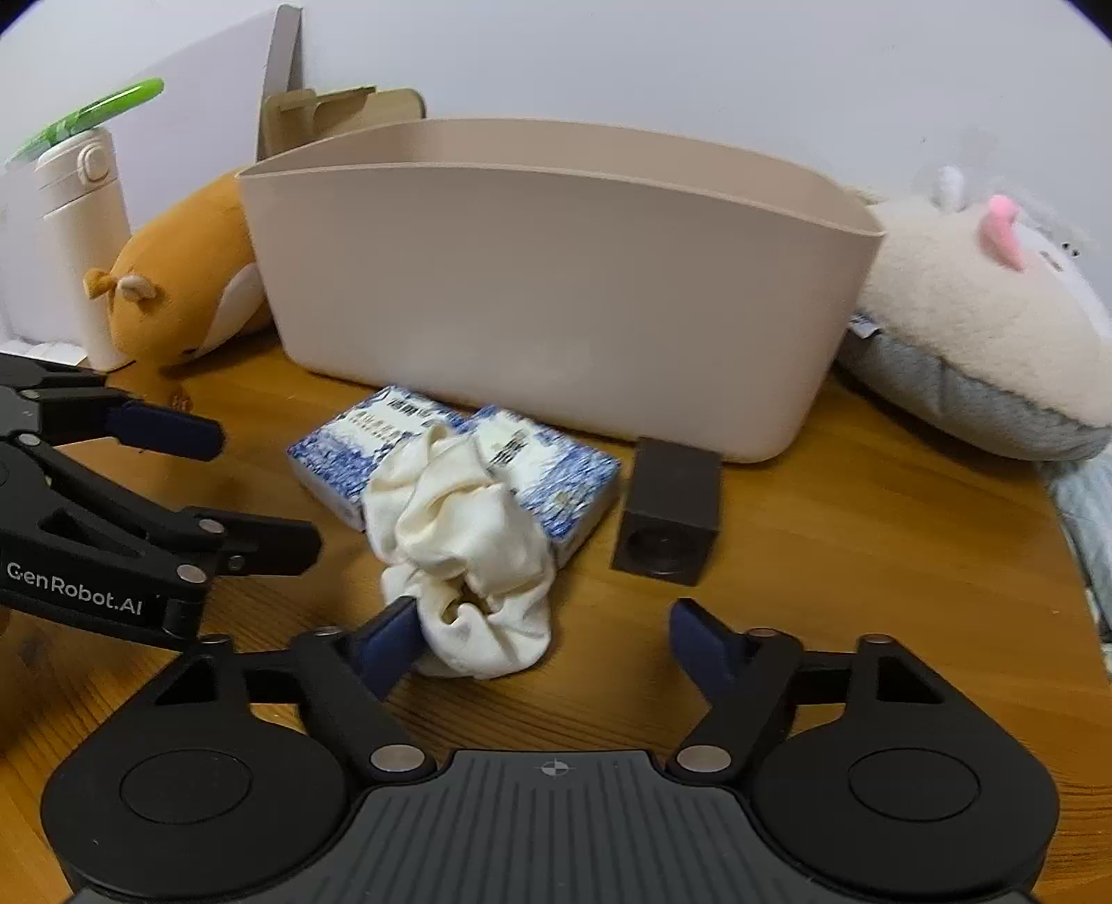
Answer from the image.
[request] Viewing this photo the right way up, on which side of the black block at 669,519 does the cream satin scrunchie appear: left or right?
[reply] left
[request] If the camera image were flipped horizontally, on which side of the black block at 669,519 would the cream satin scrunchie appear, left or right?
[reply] right
